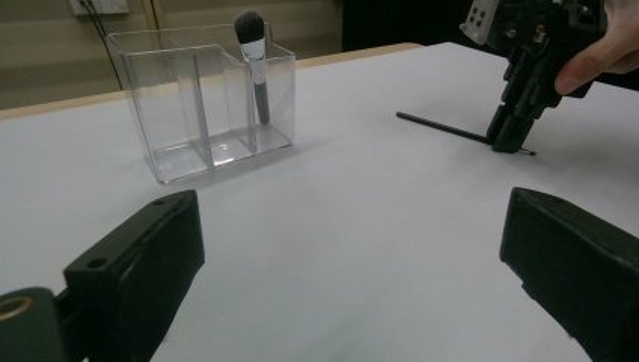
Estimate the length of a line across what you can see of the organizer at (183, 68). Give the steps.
Real size: about 12.8 cm
Edges: (132, 110), (294, 65)
Apparent size = sqrt((294 - 132)^2 + (110 - 65)^2) = 168 px
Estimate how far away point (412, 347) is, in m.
0.165
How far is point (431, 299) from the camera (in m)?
0.188
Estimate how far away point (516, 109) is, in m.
0.299
